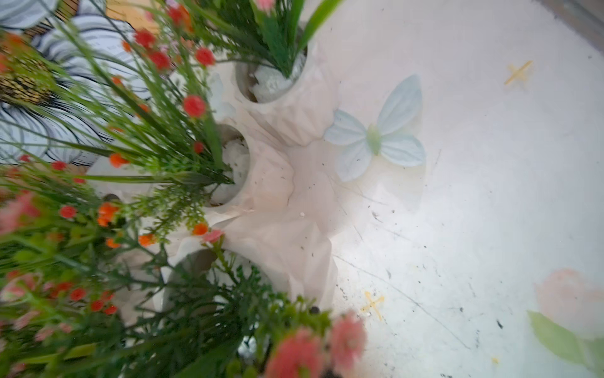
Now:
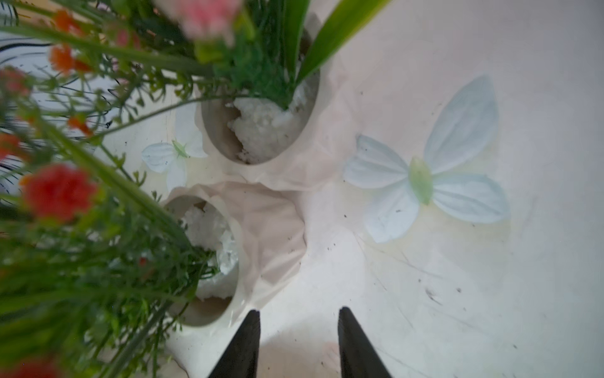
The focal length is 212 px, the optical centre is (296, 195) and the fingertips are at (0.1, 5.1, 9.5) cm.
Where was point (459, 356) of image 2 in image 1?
[390, 256]
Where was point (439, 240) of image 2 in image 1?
[383, 179]
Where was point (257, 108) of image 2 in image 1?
[269, 78]
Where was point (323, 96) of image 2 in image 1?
[308, 65]
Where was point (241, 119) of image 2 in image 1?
[259, 85]
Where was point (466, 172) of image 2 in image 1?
[402, 133]
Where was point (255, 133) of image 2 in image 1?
[267, 93]
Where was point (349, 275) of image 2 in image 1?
[323, 205]
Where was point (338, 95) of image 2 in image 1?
[317, 66]
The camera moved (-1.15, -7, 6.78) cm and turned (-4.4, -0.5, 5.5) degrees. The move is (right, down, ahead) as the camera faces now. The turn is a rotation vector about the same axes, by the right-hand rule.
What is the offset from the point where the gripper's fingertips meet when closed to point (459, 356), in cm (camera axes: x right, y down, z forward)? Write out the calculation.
Same point in image 1: (390, 256)
Lens distortion: small
Without the rotation = (390, 256) rotated by (4.4, 0.5, -5.5) degrees = (395, 230)
Disparity in y = 230 - 356 = -126 px
Pixels from centre = 230 - 195 = 35 px
Depth = (focal length * move down - pixels from centre * move ahead) / disparity = (212 * (-7) - 35 * 6.78) / (-126) = (-1484 - 237.3) / (-126) = -1721.3 / (-126) = 13.7 cm
Right of the camera ~ 10.6 cm
Down from the camera ~ 9.7 cm
From the fingertips = (right, down, depth) - fingertips = (10.6, 9.7, 13.7) - (0.1, 5.1, 9.5) = (10.5, 4.6, 4.2) cm
Between the fingers? no
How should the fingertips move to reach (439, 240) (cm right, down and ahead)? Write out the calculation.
Same point in image 1: (383, 179)
Lens distortion: small
Without the rotation = (383, 179) rotated by (4.4, 0.5, -5.5) degrees = (383, 154)
Disparity in y = 154 - 240 = -86 px
Pixels from centre = 154 - 195 = -41 px
Depth = (focal length * move down - pixels from centre * move ahead) / disparity = (212 * (-7) - (-41) * 6.78) / (-86) = (-1484 - (-277.98)) / (-86) = -1206.02 / (-86) = 14.0 cm
Right of the camera ~ 9.5 cm
Down from the camera ~ 2.8 cm
From the fingertips = (right, down, depth) - fingertips = (9.5, 2.8, 14.0) - (0.1, 5.1, 9.5) = (9.4, -2.3, 4.5) cm
Between the fingers? no
